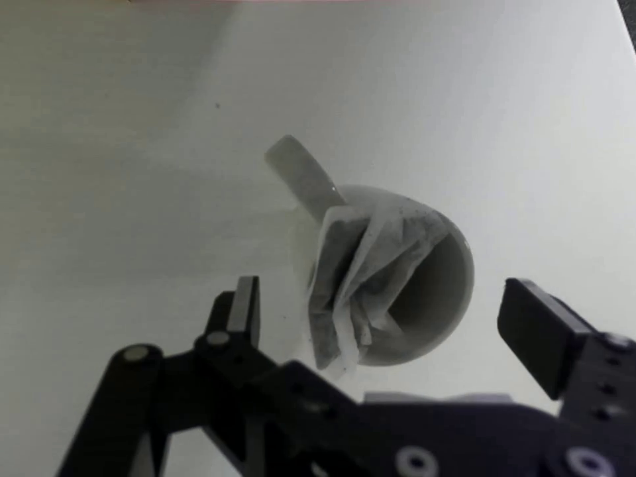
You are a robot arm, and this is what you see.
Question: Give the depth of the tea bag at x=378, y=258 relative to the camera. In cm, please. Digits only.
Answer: 16.6

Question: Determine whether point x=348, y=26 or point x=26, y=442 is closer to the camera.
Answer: point x=348, y=26

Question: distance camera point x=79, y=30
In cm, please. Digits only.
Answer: 24.6

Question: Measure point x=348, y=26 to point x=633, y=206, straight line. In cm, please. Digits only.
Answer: 22.9

